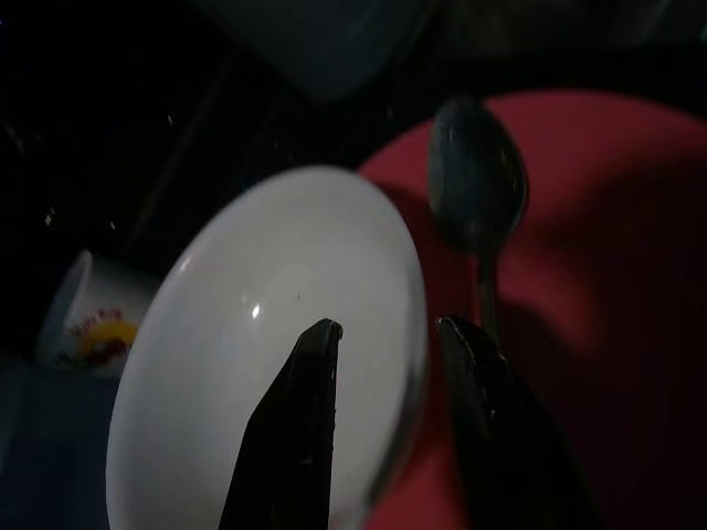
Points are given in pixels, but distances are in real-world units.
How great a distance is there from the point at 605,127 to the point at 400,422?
0.11 metres

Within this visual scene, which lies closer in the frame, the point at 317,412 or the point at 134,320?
the point at 317,412

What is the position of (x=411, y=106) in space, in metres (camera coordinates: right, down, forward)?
(0.029, -0.086, 0.249)

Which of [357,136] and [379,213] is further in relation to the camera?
[357,136]

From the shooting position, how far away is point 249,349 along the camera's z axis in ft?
0.68

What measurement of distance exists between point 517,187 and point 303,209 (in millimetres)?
84

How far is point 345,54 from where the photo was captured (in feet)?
0.92

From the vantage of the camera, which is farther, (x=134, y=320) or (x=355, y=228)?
(x=134, y=320)

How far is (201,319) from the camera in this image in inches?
8.22

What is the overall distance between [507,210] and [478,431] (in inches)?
3.38

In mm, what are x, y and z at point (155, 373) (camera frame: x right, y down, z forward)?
(-91, 50, 200)

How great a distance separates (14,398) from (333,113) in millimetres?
256

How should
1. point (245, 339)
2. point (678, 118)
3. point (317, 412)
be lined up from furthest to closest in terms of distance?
point (245, 339) > point (678, 118) > point (317, 412)

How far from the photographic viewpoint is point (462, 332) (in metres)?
0.09

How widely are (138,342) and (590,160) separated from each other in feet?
0.64

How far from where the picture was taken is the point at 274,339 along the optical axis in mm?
201

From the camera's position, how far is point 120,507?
170 millimetres

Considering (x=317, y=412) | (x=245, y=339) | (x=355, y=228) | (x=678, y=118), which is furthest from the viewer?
(x=245, y=339)

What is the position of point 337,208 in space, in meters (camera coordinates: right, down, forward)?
(-0.008, -0.020, 0.169)

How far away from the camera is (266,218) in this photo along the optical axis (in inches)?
7.68

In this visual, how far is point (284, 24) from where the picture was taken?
0.26 meters

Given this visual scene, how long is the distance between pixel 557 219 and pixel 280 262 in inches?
4.54

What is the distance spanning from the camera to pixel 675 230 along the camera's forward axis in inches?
4.75
